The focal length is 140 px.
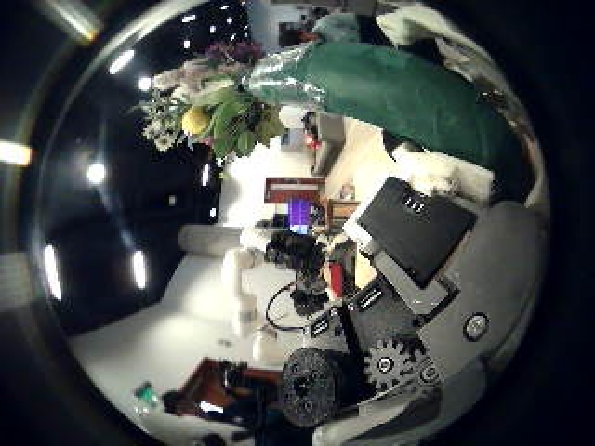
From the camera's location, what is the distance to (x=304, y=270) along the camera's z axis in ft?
1.07

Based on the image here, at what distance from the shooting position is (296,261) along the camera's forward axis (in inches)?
12.92

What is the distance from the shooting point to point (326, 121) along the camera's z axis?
1.964ft

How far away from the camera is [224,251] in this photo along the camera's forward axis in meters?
1.08
